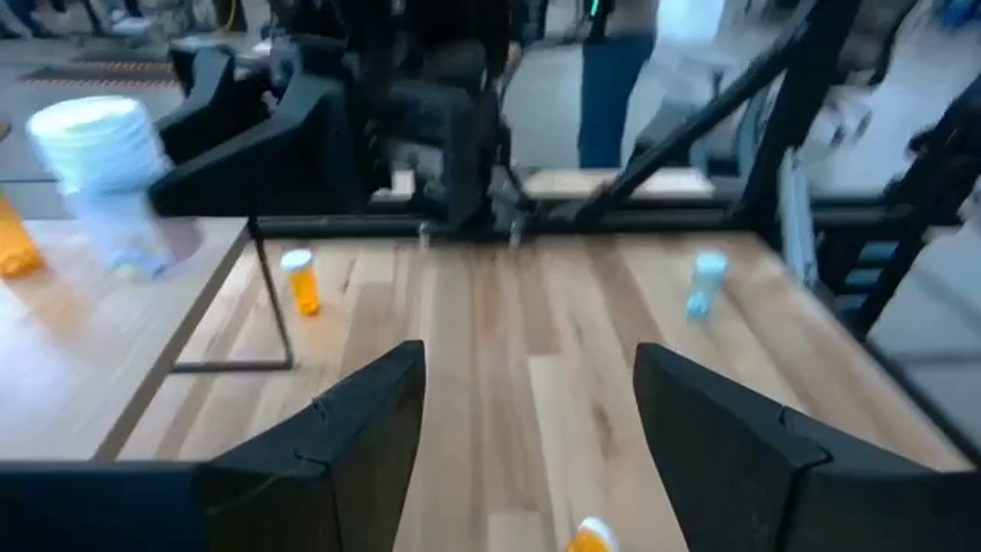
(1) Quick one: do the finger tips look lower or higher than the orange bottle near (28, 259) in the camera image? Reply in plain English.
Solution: In the camera image, the finger tips appear lower than the orange bottle near (28, 259).
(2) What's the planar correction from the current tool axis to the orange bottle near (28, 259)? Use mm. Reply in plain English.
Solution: In gripper coordinates, pointing the fingers straight at the orange bottle near (28, 259) calls for a shift of 289 mm to the left and 33 mm down.
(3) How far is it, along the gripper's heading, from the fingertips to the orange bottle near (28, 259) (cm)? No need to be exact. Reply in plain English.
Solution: The approach-axis offset between the TCP and the orange bottle near (28, 259) is 18 cm.
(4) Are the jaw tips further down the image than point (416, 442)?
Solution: No.
